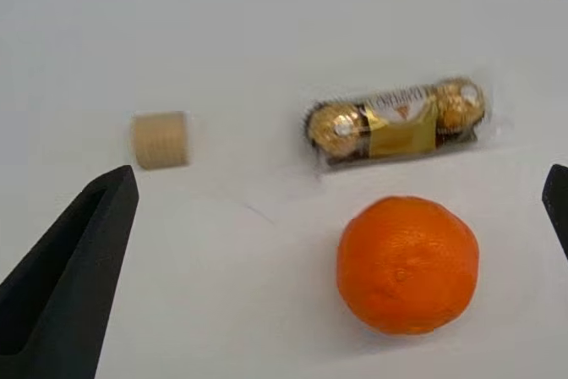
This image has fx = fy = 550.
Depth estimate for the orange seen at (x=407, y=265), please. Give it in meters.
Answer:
0.259 m
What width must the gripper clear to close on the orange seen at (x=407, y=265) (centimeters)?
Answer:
7.1 cm
